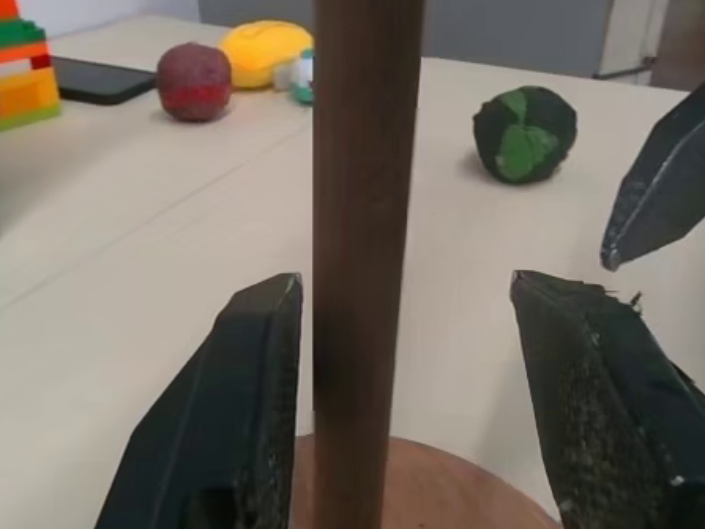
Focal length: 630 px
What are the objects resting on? A pale, off-white tabletop.
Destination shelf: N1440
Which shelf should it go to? It should go to shelf N1440.
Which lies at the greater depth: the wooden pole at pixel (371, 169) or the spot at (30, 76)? spot at (30, 76)
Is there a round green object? Yes, a dark and light green one.
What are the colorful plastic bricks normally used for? They are snapped together to build things during play.
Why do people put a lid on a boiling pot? A lid traps heat so the water boils faster and uses less energy.
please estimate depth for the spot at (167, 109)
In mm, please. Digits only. 476
